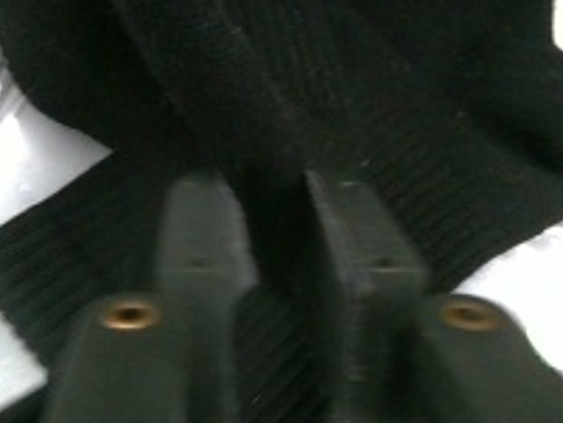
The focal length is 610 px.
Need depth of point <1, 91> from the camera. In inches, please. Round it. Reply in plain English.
The camera's distance to point <1, 91> comes out to 5 inches.
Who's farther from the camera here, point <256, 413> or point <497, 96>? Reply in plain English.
Comparing point <497, 96> and point <256, 413>, the more distant object is point <497, 96>.
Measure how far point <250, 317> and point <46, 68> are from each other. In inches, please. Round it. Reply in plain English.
Point <250, 317> and point <46, 68> sit about 2 inches from each other.
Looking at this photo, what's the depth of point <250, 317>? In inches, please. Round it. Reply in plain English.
Looking through the camera, point <250, 317> is about 4 inches away.
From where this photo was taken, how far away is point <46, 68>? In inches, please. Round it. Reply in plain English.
Relative to the camera, point <46, 68> sits at a depth of 4 inches.
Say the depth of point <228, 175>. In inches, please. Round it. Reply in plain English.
Point <228, 175> is at a depth of 4 inches.
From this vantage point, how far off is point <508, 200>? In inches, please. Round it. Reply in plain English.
The z-distance from the camera to point <508, 200> is 6 inches.
